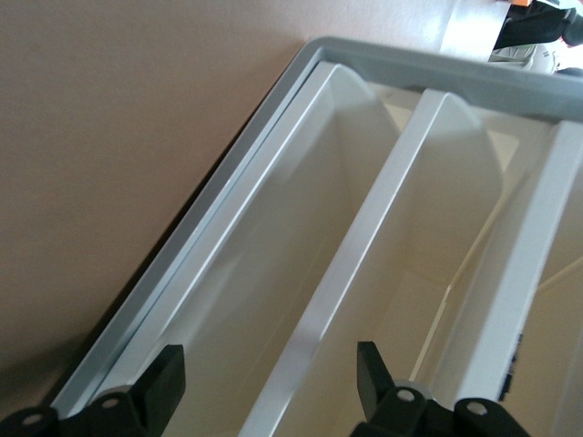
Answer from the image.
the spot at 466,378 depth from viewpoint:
12.9 cm
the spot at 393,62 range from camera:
19.7 cm
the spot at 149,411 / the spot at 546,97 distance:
22.0 cm
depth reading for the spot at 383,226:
21.8 cm
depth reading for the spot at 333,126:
23.5 cm
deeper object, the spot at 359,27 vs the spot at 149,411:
the spot at 359,27
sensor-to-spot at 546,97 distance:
17.3 cm
